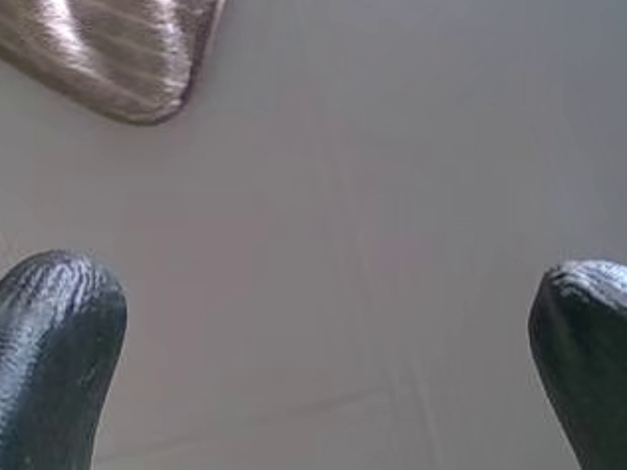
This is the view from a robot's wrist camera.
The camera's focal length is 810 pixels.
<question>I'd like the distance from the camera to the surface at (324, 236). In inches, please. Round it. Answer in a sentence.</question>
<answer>The surface at (324, 236) appears at a camera distance of 16 in.</answer>
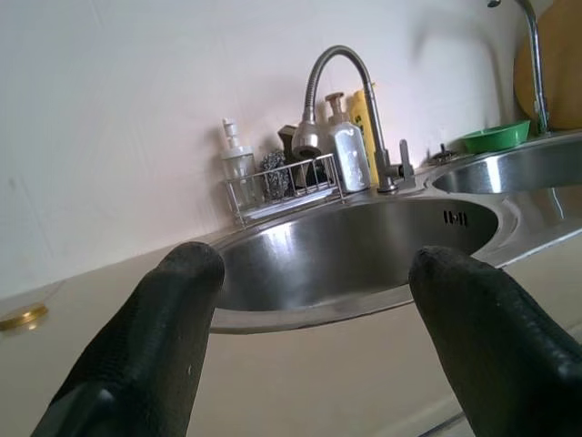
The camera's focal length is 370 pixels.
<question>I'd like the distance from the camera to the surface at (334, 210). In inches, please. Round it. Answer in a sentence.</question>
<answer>The surface at (334, 210) appears at a camera distance of 24 in.</answer>
